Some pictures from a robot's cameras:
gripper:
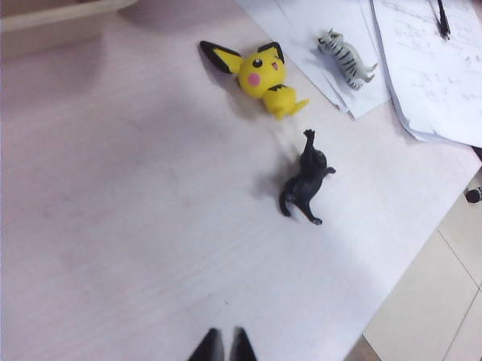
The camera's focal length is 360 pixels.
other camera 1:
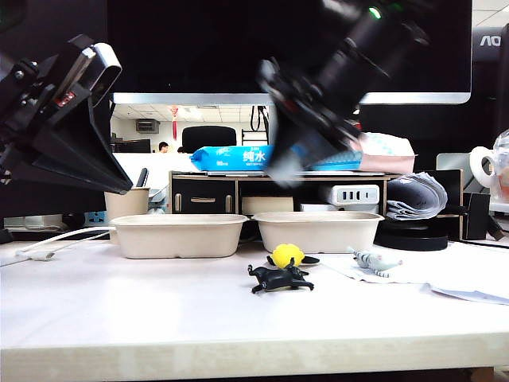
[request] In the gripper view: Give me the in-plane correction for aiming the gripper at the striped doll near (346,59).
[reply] Right 0.076 m; up 0.029 m
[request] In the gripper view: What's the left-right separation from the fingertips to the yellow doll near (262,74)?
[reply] Right 0.006 m
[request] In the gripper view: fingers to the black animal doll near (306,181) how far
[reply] Approx. 0.154 m
